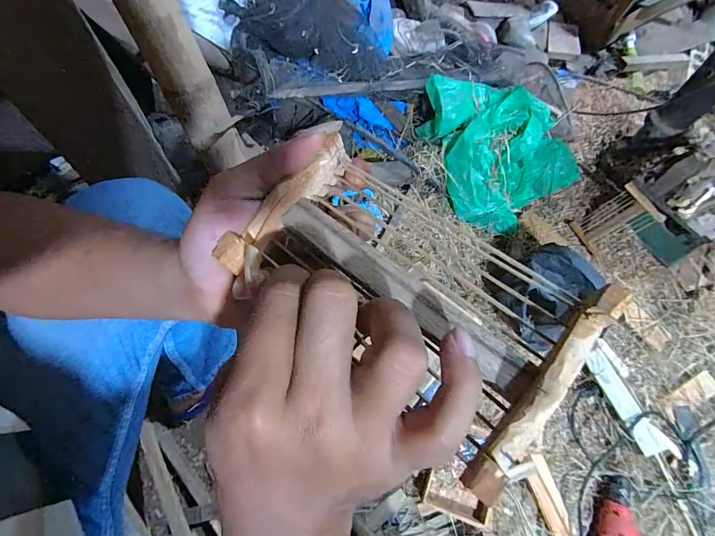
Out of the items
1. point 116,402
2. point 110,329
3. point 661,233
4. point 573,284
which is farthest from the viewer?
point 661,233

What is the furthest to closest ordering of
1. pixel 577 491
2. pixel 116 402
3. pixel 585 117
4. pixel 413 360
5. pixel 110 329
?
pixel 585 117 → pixel 577 491 → pixel 116 402 → pixel 110 329 → pixel 413 360

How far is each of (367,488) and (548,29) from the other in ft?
4.95

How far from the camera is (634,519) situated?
69.5 centimetres

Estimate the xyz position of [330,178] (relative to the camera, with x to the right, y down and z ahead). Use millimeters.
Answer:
(-17, -53, 218)

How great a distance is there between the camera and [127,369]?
1.328ft

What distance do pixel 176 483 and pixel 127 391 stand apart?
39.5cm

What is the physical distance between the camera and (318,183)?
0.697 feet

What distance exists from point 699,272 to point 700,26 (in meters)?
0.99

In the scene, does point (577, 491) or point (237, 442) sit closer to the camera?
point (237, 442)

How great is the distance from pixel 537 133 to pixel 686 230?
1.178 feet

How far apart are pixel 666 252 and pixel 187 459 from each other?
1.10 meters

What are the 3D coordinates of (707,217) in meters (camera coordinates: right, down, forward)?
(0.705, -0.103, 0.774)

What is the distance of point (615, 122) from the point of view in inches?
39.64

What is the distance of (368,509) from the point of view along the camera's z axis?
710mm

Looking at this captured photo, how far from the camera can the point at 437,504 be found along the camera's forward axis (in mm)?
682

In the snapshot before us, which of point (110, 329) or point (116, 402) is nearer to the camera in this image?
point (110, 329)

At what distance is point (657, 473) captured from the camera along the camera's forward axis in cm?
74.3

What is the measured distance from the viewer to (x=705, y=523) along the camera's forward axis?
709 millimetres

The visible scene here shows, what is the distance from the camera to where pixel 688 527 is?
2.330 feet

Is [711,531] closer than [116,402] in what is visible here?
No

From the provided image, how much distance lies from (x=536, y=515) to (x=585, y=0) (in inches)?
59.17

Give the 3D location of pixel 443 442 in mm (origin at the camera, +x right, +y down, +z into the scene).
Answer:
(30, 61, 134)
